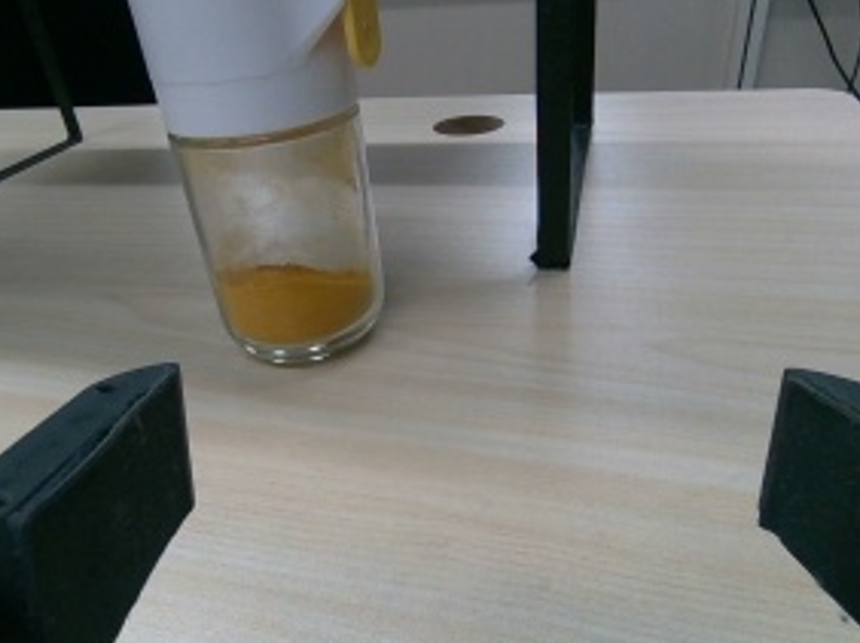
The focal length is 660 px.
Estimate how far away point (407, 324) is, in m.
0.278
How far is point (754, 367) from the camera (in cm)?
23.6
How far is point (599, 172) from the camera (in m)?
0.408
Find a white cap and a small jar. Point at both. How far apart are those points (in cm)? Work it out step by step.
White cap: pixel (242, 38), depth ≈ 18.8 cm
Small jar: pixel (279, 202), depth ≈ 22.0 cm
Offset in the image plane ≈ 4.0 cm
Depth offset = 22.0 - 18.8 = 3.2 cm
Straight-line distance = sqrt(offset in the image plane^2 + depth offset^2) = sqrt(4.0^2 + 3.2^2) = 5.1 cm
